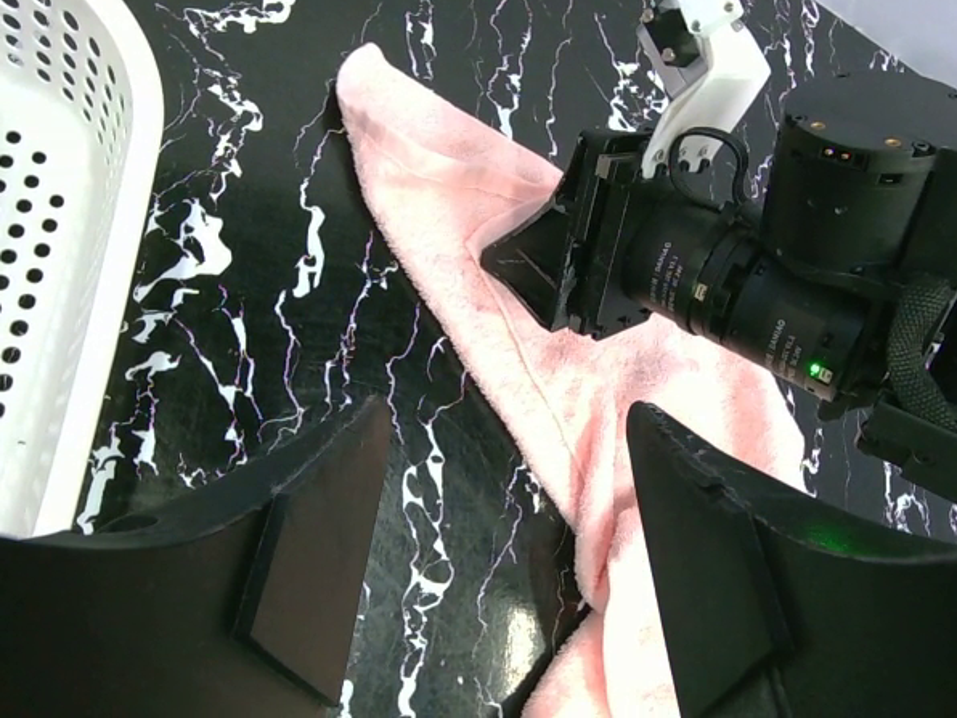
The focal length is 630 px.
1. Please find the distance between the pink towel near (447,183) and the gripper's fingertips. Use cm. Reply in plain English.
Something like 25.0 centimeters.
